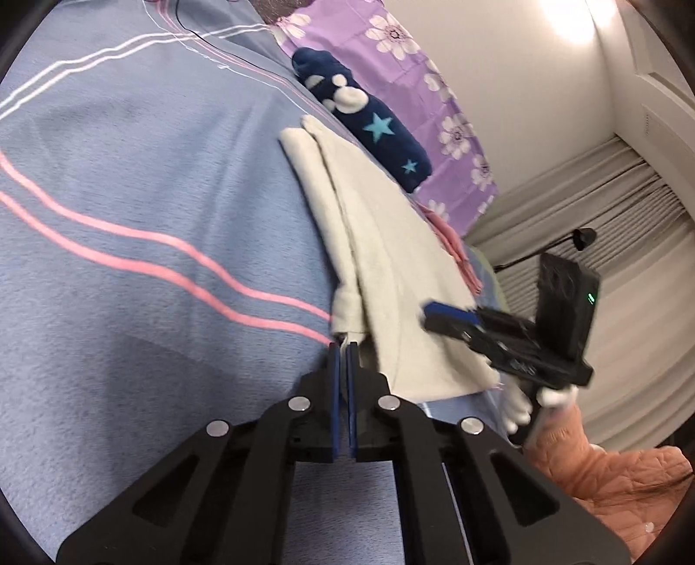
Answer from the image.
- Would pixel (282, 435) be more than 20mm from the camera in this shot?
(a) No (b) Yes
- (b)
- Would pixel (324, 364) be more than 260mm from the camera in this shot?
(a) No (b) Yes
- (a)
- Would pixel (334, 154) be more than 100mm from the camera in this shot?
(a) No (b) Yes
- (b)
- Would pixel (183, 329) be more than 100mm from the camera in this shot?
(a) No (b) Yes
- (a)
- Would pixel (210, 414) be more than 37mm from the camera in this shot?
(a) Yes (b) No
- (a)
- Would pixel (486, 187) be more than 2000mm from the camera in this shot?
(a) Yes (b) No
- (b)
